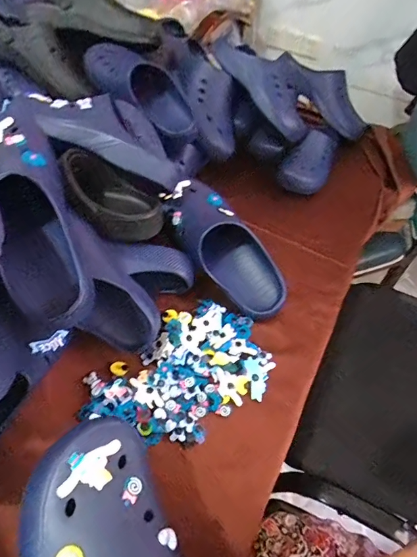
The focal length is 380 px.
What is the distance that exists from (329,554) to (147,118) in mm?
753

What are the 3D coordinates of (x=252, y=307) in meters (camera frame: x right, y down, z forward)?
(0.071, 0.048, 0.620)

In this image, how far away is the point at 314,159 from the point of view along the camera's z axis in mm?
905

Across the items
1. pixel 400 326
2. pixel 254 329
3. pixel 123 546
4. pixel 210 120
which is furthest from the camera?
pixel 400 326

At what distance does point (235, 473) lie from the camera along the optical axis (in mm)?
529

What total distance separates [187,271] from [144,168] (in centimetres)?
17.5

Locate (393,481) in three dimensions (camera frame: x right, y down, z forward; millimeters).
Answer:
(350, 384, 718)

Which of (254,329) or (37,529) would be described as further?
(254,329)

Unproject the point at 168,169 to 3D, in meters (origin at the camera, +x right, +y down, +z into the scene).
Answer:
(-0.064, -0.173, 0.602)

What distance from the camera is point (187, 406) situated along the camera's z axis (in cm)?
54.3

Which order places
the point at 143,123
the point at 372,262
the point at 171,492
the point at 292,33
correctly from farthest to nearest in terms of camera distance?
1. the point at 292,33
2. the point at 372,262
3. the point at 143,123
4. the point at 171,492

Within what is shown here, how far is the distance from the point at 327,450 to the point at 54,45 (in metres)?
0.956

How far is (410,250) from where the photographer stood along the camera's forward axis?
3.658 ft

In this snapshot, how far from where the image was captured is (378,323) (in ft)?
3.099

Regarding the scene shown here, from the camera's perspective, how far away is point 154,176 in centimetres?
59.2

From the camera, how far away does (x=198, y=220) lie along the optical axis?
645 millimetres

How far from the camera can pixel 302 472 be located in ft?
2.366

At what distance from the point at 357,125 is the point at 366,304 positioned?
1.545 ft

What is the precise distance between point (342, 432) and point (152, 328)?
0.476 meters

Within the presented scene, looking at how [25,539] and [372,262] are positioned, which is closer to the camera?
[25,539]

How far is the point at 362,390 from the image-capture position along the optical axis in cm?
84.7

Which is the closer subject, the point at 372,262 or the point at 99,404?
the point at 99,404

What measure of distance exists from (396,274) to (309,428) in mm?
609
